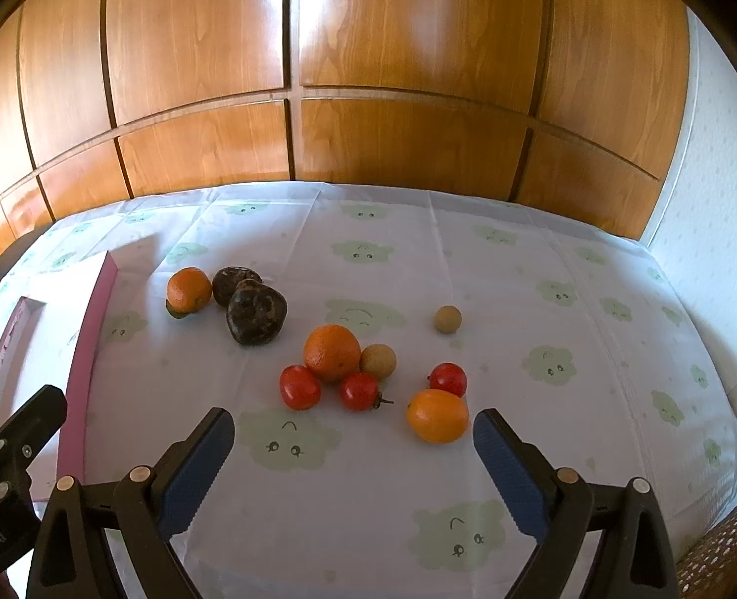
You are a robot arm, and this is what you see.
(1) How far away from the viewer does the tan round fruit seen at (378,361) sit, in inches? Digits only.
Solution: 8
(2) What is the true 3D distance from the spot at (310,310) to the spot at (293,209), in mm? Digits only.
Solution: 193
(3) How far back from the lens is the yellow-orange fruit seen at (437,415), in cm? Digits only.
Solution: 17
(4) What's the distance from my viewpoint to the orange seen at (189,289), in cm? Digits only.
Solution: 23
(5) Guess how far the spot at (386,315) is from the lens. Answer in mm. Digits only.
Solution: 267
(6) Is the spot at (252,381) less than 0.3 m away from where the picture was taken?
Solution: Yep.
